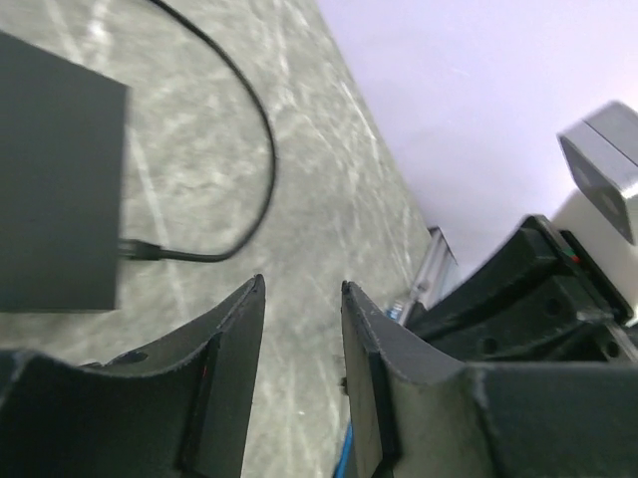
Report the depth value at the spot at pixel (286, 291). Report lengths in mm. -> That's 387 millimetres.
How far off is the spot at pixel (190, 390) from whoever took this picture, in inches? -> About 2.6 inches.
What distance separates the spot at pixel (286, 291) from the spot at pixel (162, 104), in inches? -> About 7.9 inches.
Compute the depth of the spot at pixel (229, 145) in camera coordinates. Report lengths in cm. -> I'd say 37.2 centimetres.
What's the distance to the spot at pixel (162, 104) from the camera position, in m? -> 0.325 metres or so.
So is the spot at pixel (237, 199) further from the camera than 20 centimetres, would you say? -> yep
